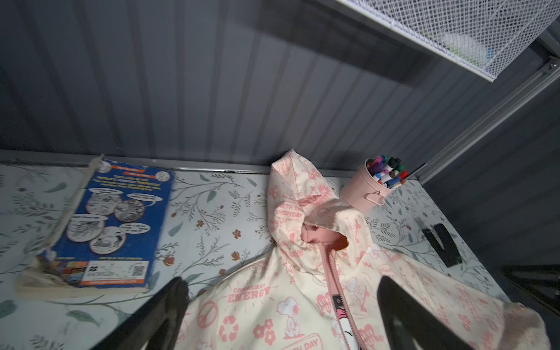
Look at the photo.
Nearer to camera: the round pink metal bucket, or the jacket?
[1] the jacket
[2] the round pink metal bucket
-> [1]
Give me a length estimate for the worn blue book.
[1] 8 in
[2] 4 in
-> [1]
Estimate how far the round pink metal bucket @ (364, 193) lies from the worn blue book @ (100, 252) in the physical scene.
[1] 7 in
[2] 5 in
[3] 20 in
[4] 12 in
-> [3]
